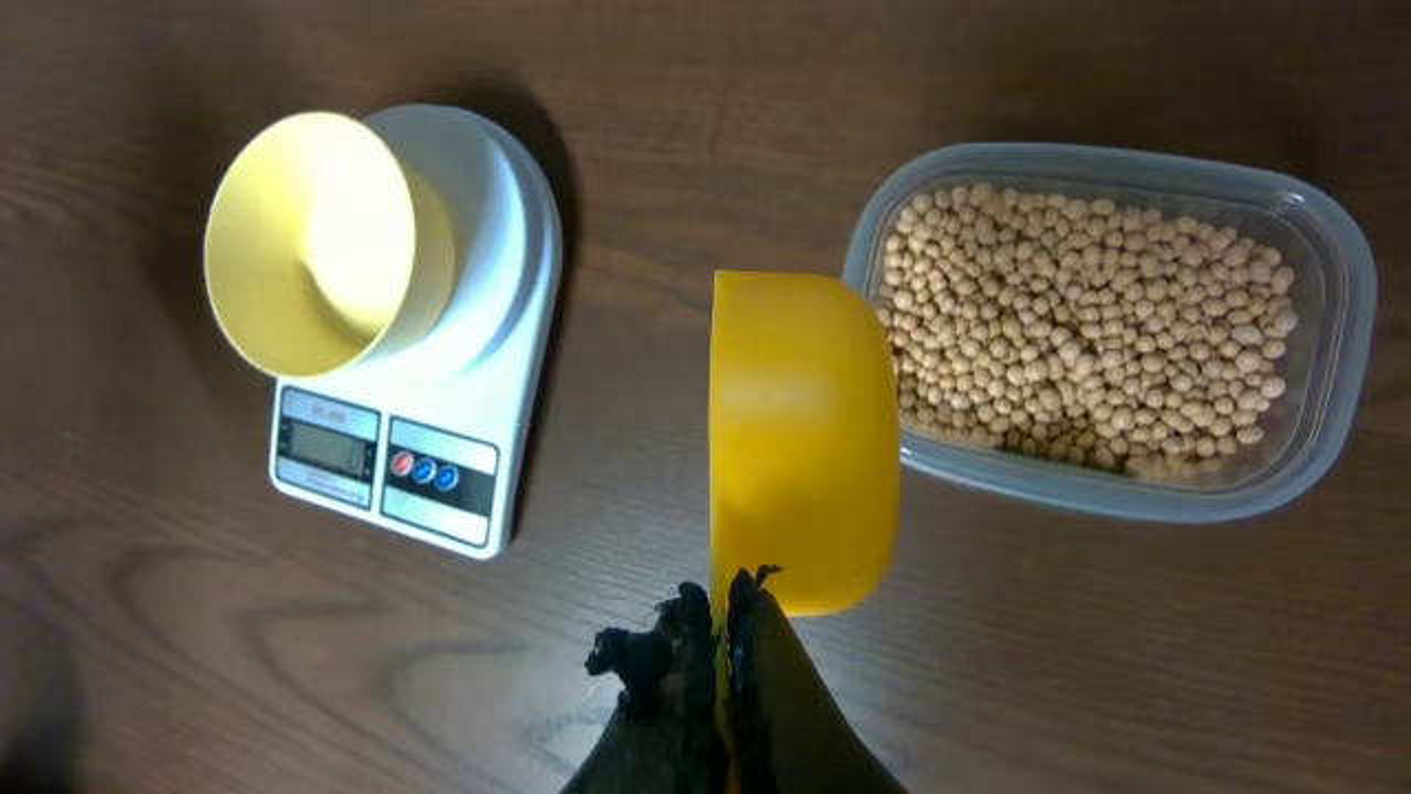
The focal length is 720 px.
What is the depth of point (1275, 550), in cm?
28.2
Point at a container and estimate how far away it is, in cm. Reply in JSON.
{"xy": [1251, 199], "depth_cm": 23.0}
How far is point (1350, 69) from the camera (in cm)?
28.0
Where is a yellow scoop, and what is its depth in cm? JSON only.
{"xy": [805, 466], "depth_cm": 10.7}
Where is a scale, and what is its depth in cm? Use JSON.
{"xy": [400, 433], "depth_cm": 37.1}
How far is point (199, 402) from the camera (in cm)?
43.6
